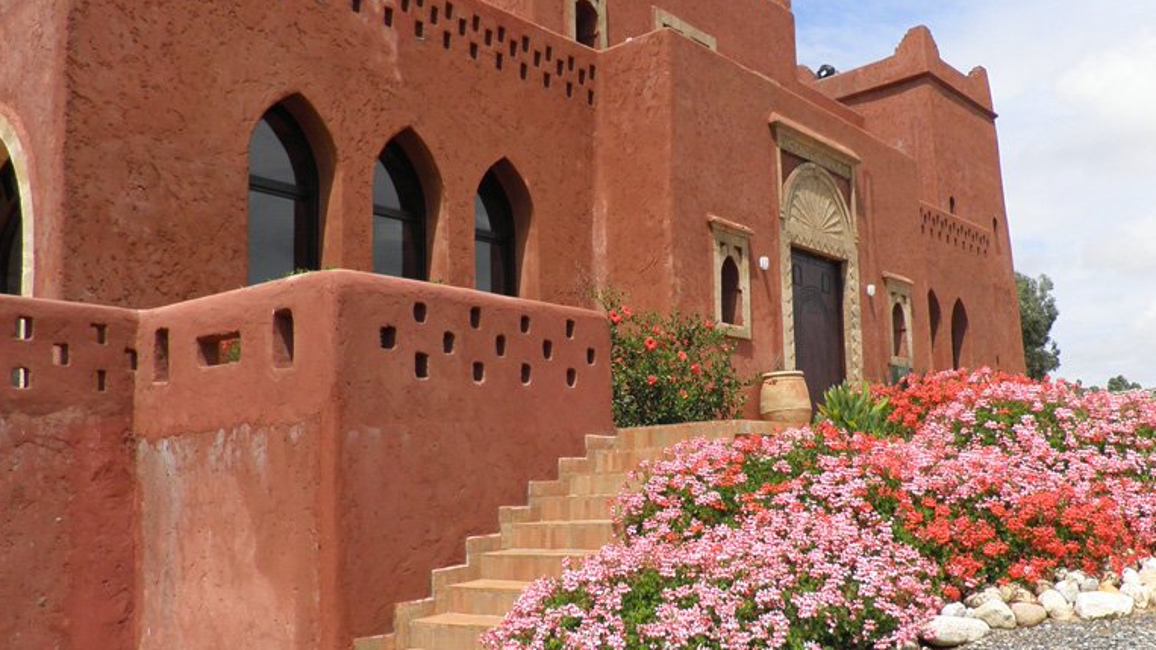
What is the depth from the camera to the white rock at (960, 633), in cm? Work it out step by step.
Edge pixels: (923, 630), (989, 633)
Actual size parallel to the image plane ≈ 33.5 cm
Size in the image = √((989 − 923)² + (633 − 630)²) = 66 px
Focal length ≈ 1140 px
Distance = focal length × actual size / size in the image = 1140 × 33.5 / 66 = 578.6 cm
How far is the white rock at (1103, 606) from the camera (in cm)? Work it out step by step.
Edge pixels: (1074, 606), (1133, 602)
Actual size parallel to the image plane ≈ 32.6 cm
Size in the image = √((1133 − 1074)² + (606 − 602)²) = 59 px
Distance = focal length × actual size / size in the image = 1140 × 32.6 / 59 = 629.9 cm
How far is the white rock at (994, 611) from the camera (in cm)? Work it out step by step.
Edge pixels: (971, 597), (1016, 626)
Actual size parallel to the image plane ≈ 28.4 cm
Size in the image = √((1016 − 971)² + (626 − 597)²) = 54 px
Distance = focal length × actual size / size in the image = 1140 × 28.4 / 54 = 599.6 cm
